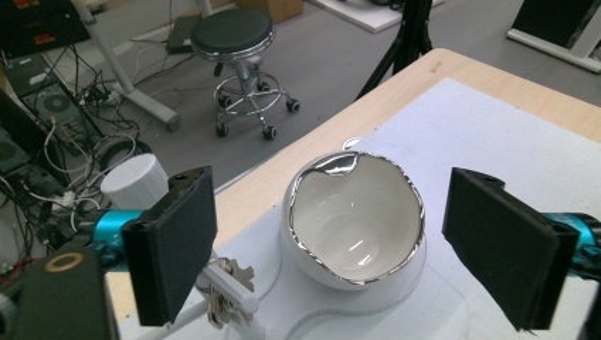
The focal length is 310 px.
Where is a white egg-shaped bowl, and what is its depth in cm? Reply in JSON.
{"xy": [355, 218], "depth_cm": 35.1}
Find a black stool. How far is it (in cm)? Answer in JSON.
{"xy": [234, 36], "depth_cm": 109.4}
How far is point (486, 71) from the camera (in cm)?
58.4
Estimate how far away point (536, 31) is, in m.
1.689
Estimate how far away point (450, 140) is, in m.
0.451
